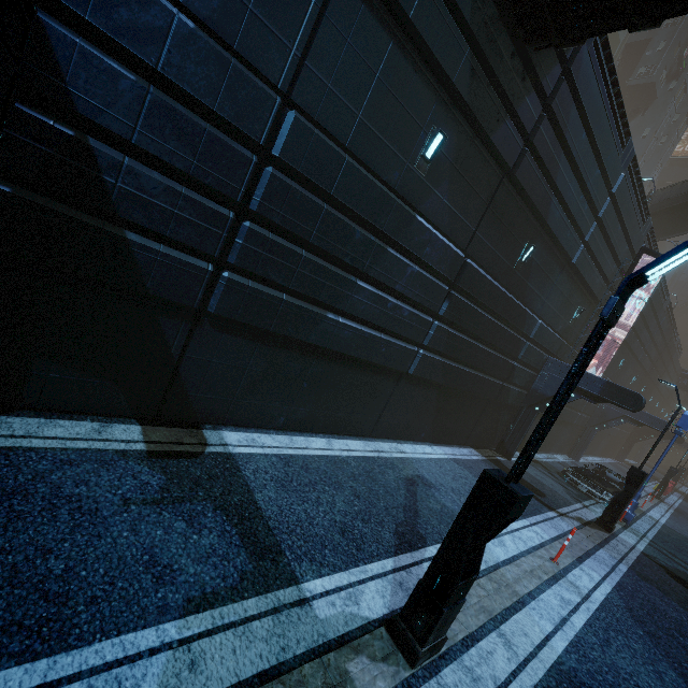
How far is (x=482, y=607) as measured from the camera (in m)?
5.61

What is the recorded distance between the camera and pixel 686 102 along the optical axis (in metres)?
46.2

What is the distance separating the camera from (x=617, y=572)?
940cm

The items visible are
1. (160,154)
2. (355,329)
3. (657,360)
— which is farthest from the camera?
(657,360)

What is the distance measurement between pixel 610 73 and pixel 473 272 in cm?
792

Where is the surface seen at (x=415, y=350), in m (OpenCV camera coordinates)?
(2.01, 0.20, 9.66)

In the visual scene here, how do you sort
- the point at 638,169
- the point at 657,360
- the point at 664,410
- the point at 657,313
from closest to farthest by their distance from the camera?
the point at 638,169 → the point at 657,313 → the point at 657,360 → the point at 664,410

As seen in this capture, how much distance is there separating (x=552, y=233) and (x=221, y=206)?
1079 cm

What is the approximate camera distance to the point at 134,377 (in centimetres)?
588

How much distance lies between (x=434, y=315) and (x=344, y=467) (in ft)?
16.0

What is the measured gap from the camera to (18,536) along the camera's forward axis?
3.53 m

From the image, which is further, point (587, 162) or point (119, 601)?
point (587, 162)

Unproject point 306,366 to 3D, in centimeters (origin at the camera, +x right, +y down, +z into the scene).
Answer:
(-85, 51, 792)

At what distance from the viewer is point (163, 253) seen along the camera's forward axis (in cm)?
521

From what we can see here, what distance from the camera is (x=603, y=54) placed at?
33.3 ft

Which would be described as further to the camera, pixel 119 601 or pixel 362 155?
pixel 362 155

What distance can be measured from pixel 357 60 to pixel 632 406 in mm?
14500

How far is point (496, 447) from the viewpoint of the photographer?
1584 cm

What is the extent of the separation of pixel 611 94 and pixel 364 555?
592 inches

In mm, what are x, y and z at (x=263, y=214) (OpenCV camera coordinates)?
(-1356, -2193, 5824)

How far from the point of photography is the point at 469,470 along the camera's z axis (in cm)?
1180

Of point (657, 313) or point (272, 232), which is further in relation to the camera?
point (657, 313)

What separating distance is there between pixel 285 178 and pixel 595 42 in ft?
34.7
